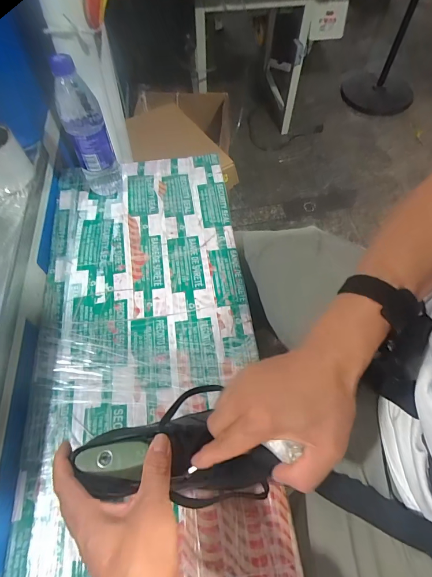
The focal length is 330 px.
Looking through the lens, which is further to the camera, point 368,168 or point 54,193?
point 368,168

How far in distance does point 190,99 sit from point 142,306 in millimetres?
991

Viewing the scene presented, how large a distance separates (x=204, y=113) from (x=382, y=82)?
4.103 feet

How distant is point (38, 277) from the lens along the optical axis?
0.537 m

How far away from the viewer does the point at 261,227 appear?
1.535 metres

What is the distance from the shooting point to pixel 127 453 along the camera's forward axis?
33.1cm

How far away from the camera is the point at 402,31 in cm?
170.4

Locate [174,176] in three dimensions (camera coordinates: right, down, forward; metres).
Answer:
(-0.082, -0.222, 0.659)

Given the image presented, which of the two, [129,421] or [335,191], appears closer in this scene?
[129,421]

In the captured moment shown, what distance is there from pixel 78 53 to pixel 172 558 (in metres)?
0.670

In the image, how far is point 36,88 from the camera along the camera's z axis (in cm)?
59.1

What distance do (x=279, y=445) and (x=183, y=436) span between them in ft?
0.359

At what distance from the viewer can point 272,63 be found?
224.0 cm

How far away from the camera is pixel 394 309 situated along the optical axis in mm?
305

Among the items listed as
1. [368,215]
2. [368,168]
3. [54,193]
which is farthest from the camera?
[368,168]

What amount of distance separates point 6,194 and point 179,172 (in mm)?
308

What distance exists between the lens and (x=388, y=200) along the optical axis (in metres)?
1.518

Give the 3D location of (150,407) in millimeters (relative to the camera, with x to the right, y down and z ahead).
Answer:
(-87, 158, 442)

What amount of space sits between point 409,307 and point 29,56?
661 mm

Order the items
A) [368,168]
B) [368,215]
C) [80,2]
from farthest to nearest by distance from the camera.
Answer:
[368,168], [368,215], [80,2]

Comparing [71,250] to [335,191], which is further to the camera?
[335,191]

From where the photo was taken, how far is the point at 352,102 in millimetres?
1865

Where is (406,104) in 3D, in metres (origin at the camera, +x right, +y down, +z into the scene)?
(1.105, -1.065, 1.933)
